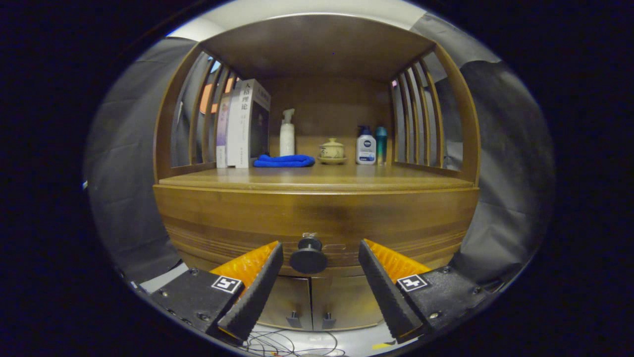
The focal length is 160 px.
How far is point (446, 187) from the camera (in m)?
0.168
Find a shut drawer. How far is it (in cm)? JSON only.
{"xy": [317, 218], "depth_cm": 16.5}
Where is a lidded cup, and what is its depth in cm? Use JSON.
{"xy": [332, 149], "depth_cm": 42.9}
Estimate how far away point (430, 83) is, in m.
0.227
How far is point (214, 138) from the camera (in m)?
0.332
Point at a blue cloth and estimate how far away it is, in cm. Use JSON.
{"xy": [285, 160], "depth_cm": 36.7}
